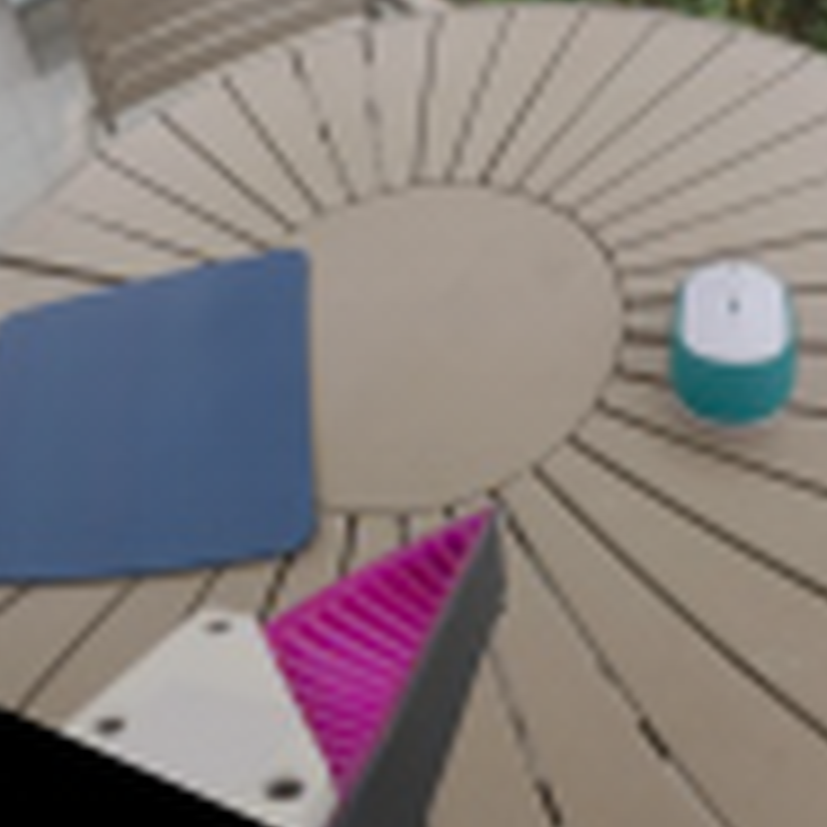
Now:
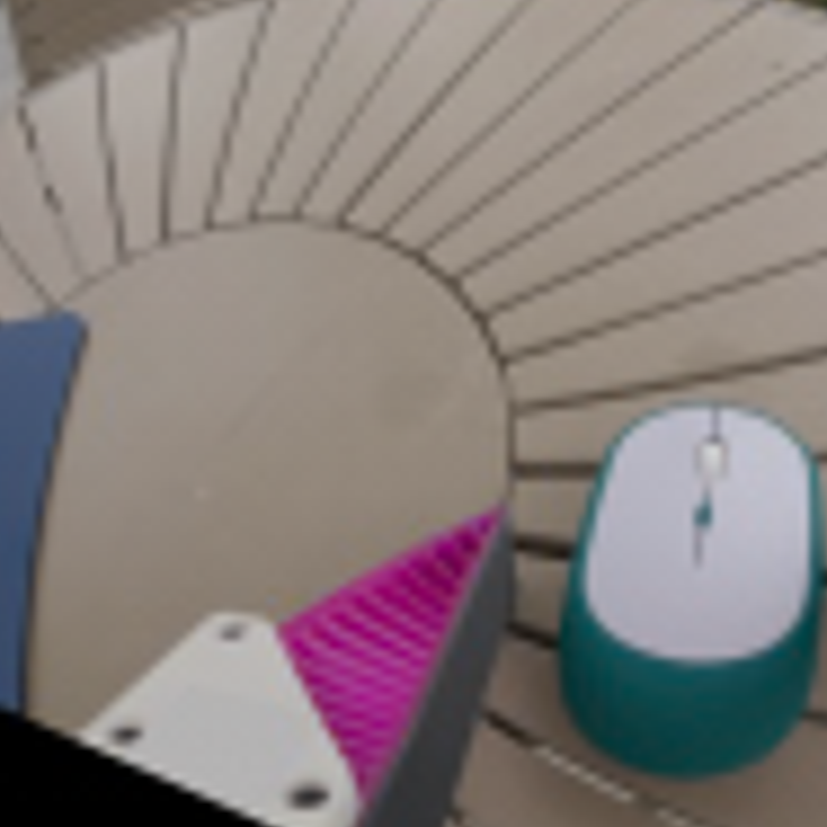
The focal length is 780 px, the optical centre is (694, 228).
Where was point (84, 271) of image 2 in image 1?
[287, 221]
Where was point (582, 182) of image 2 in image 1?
[638, 154]
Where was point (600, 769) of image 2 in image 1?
[694, 439]
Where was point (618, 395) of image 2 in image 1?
[679, 265]
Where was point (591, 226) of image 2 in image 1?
[648, 179]
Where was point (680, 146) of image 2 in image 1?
[696, 131]
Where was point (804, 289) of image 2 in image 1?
[778, 210]
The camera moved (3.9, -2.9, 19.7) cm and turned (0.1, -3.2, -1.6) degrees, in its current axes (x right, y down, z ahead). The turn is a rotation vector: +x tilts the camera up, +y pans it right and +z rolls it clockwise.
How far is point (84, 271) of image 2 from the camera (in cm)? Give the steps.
Match in image 1: (287, 221)
Lens distortion: too large to triangulate
Estimated depth ≈ 26.9 cm
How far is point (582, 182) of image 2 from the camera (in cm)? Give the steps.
Match in image 1: (638, 154)
Lens distortion: small
With the camera's turn undone = (638, 154) rotated by (-0.1, 3.2, 1.6) degrees = (684, 155)
Disparity in x = 684 - 582 = 102 px
Pixels from centre = 684 - 694 = -10 px
Depth = (focal length × move right - pixels from centre × move ahead) / disparity = (780 × 3.9 - (-10) × 19.7) / 102 = (3042 - (-197)) / 102 = 3239 / 102 = 31.8 cm
